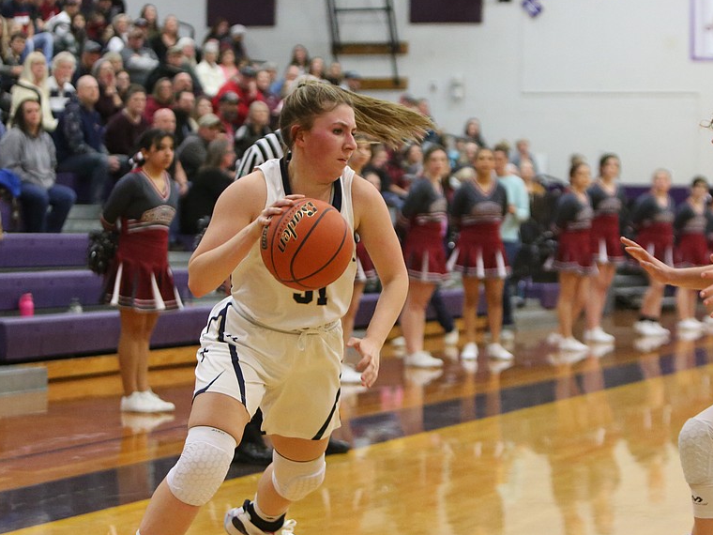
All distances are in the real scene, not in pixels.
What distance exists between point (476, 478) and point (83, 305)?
14.6 feet

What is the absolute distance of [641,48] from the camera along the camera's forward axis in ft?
59.9

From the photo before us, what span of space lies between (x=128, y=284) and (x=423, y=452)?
2.05 metres

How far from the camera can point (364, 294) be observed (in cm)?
1082

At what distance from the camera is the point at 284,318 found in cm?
343

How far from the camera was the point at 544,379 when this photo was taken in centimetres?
878

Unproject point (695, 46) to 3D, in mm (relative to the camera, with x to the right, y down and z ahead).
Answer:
(5174, -3371, 18051)

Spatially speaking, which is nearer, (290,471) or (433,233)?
(290,471)

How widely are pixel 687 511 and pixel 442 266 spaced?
4.89 meters

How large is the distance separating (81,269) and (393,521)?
17.4ft

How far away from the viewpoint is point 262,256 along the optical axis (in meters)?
3.23

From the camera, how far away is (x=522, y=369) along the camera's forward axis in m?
9.39

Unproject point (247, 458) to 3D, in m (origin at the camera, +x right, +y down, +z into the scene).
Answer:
(-0.51, 0.89, 5.55)

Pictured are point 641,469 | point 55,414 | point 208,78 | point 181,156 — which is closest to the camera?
point 641,469

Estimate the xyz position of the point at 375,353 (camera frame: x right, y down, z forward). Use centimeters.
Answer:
(5, 24, 334)

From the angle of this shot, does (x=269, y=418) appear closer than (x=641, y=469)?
Yes

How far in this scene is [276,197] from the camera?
342 cm

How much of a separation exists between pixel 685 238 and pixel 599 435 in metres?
6.83

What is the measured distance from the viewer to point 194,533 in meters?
4.33

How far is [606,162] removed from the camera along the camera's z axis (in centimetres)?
1115

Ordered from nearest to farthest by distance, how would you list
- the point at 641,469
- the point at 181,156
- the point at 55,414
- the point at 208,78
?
1. the point at 641,469
2. the point at 55,414
3. the point at 181,156
4. the point at 208,78

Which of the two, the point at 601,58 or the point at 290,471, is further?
the point at 601,58

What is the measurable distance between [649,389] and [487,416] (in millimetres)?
1844
